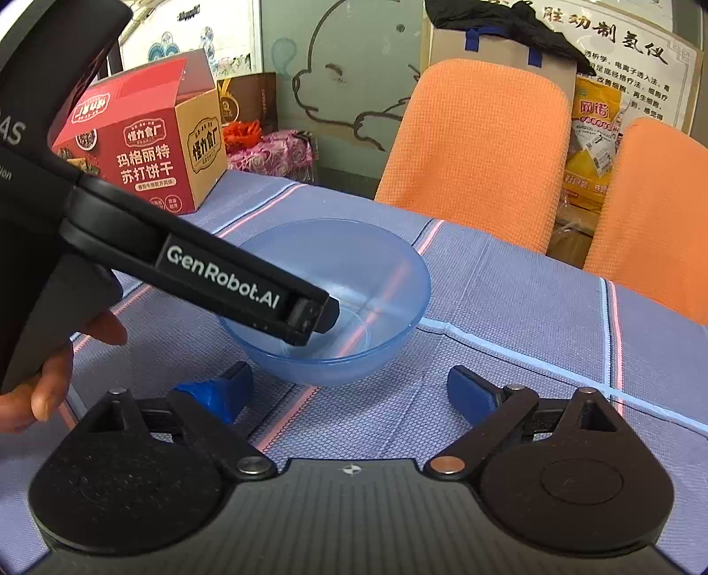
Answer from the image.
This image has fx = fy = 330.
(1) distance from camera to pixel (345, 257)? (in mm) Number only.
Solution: 178
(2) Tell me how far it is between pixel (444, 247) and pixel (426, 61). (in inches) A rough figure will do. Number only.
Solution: 41
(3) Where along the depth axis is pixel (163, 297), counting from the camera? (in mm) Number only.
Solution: 211
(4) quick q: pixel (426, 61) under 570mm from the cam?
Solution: No
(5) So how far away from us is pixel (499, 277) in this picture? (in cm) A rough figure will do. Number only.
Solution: 23
